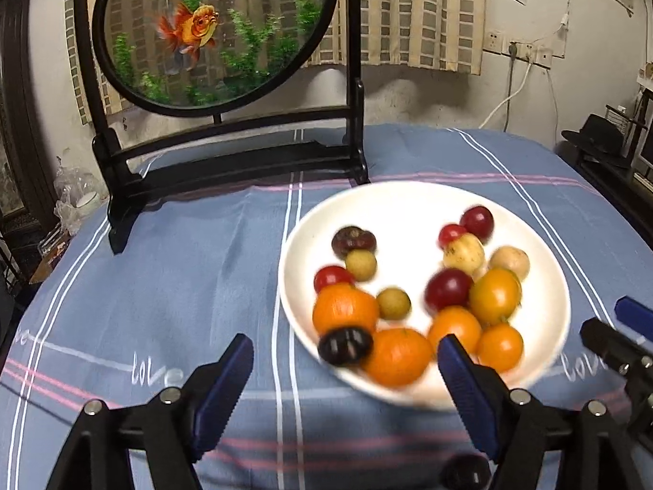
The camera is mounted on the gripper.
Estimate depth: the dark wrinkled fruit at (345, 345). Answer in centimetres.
15.5
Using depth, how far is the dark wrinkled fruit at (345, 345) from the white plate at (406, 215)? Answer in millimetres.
195
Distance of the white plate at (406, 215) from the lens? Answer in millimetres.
311
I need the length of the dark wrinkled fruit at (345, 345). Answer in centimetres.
3.0
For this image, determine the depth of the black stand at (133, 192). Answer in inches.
13.2
